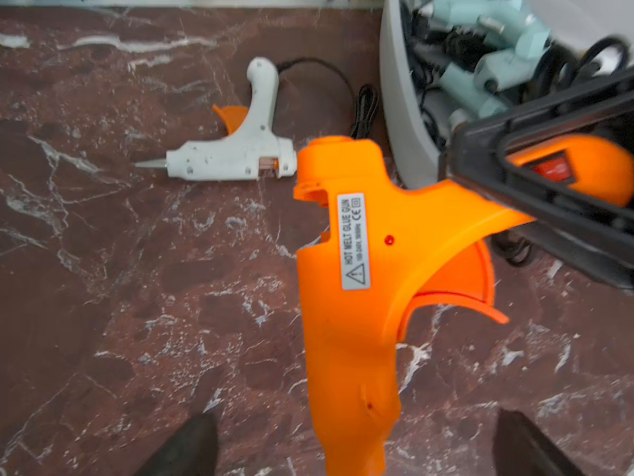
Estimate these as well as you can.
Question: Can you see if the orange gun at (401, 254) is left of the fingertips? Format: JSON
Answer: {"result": false}

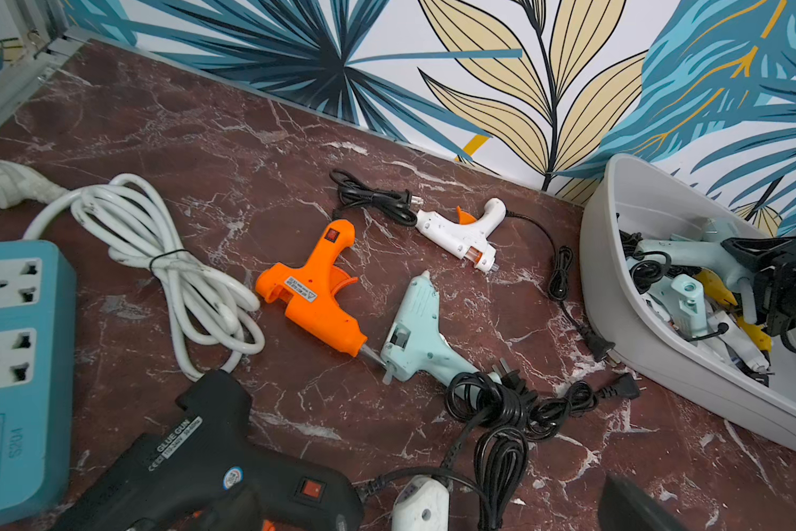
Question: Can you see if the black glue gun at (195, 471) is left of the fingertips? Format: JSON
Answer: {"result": true}

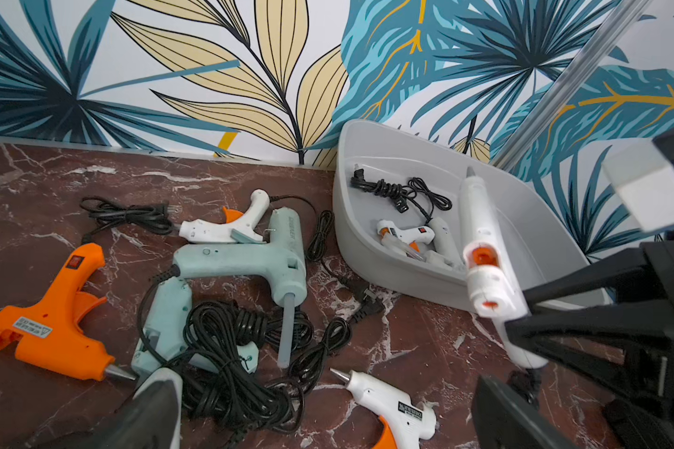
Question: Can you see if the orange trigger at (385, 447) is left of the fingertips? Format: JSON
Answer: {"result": false}

